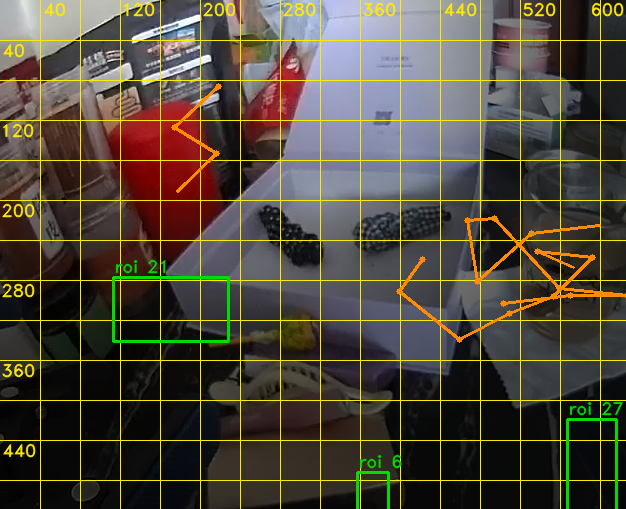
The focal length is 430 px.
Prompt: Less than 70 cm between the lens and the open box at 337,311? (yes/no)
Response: Yes.

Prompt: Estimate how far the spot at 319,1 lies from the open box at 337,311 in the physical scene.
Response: Approximately 52.4 cm.

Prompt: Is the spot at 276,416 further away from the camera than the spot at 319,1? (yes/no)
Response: No.

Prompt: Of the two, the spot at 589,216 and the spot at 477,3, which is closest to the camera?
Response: The spot at 589,216.

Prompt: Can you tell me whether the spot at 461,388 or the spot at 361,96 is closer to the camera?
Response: The spot at 461,388.

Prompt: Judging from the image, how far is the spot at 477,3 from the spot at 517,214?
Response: Approximately 27.1 cm.

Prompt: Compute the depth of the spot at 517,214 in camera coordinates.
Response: Approximately 41.0 cm.

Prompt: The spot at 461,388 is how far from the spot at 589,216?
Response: Approximately 15.0 cm.

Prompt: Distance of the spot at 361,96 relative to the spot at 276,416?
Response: Approximately 36.9 cm.

